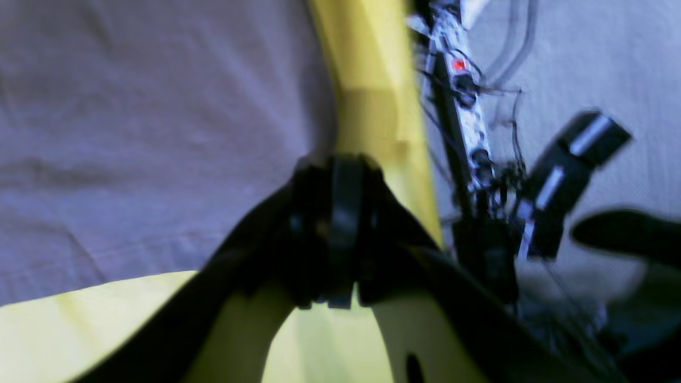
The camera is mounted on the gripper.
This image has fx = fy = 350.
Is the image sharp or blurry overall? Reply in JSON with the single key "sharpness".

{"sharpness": "blurry"}

Distance from camera: which is greater, the spot at pixel 573,93 or the spot at pixel 324,48?

spot at pixel 573,93

Find the distance between the point near 107,102 and the camera. (Unit: centimeters)

18.3

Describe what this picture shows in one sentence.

Dark gripper fingers reach over a greyish-purple cloth lying on a yellow surface, with dark equipment and cables on a grey area to the right.

